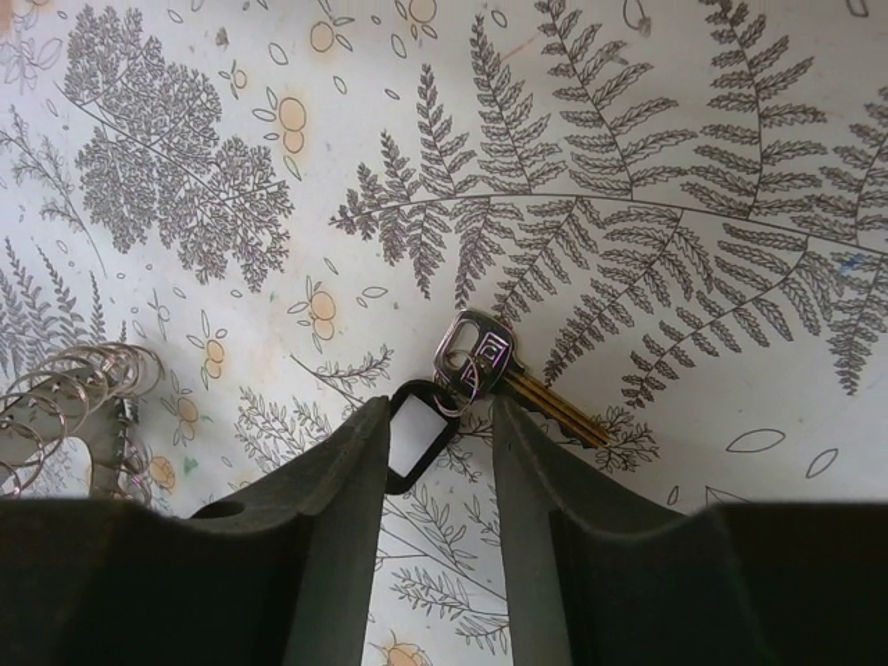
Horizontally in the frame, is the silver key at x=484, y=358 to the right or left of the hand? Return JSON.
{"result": "right"}
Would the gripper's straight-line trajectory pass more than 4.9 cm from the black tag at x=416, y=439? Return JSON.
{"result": false}
